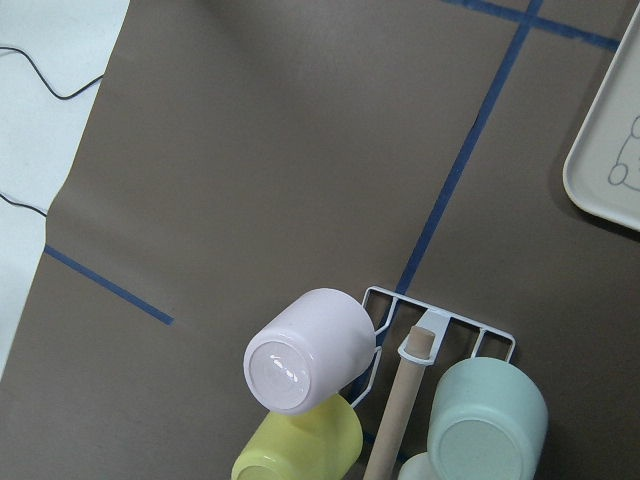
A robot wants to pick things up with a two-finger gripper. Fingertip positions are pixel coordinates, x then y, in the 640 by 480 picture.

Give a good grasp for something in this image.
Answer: [[271, 303], [349, 402]]

